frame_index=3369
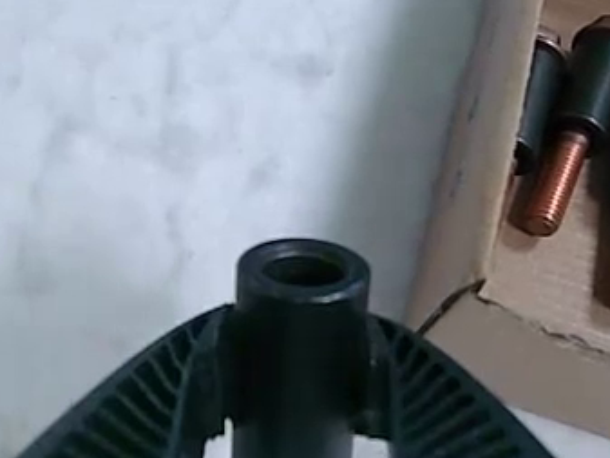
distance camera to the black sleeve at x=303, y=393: 0.122m.
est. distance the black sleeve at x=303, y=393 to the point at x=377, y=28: 0.148m.
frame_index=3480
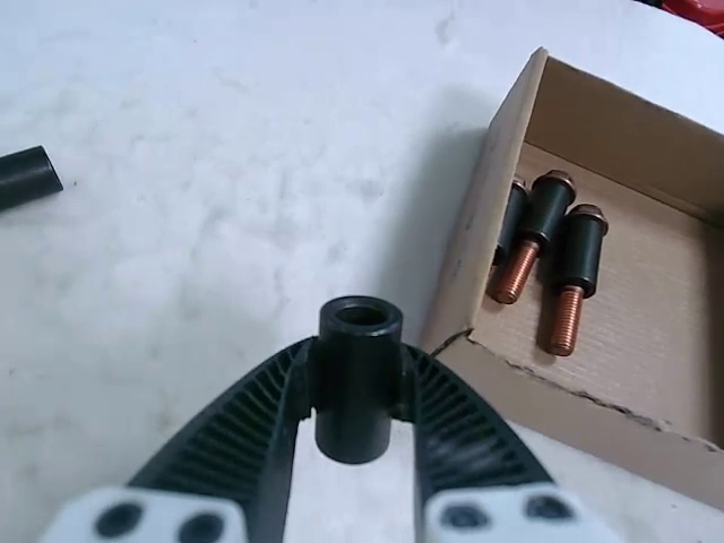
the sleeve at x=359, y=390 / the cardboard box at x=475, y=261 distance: 0.072m.
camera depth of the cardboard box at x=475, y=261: 0.173m.
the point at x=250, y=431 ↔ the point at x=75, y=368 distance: 0.107m.
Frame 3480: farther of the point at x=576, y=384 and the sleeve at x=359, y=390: The point at x=576, y=384.
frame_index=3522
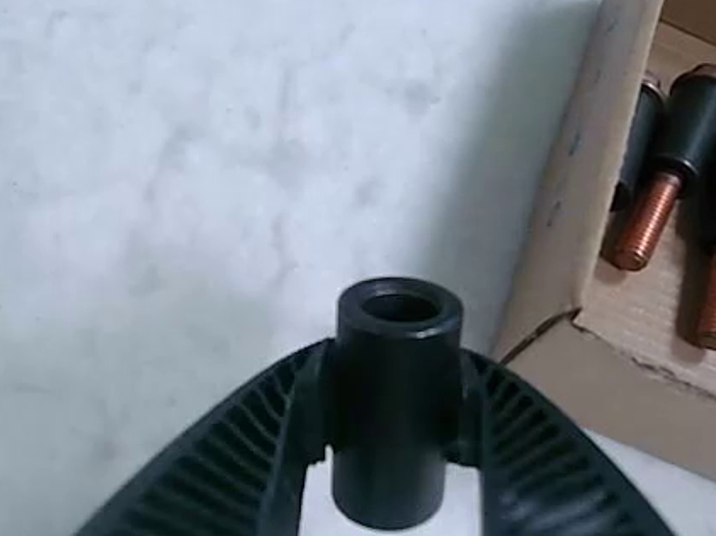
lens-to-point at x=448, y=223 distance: 0.207m.
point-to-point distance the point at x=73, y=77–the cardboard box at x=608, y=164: 0.140m.
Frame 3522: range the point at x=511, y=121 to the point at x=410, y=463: 0.131m.
